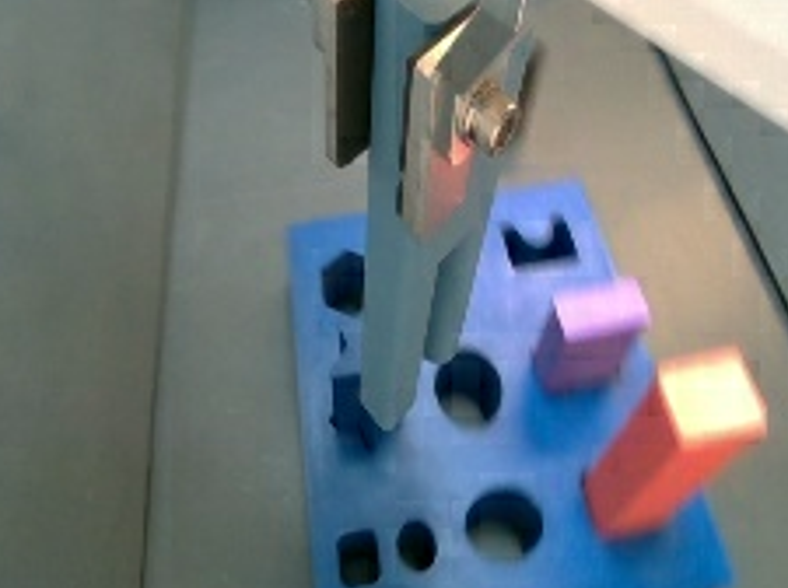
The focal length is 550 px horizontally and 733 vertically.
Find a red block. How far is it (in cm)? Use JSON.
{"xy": [681, 442], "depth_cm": 22.8}
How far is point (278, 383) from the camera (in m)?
0.41
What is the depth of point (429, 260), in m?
0.18
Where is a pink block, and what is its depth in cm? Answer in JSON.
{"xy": [597, 330], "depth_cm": 30.7}
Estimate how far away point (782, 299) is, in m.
0.43
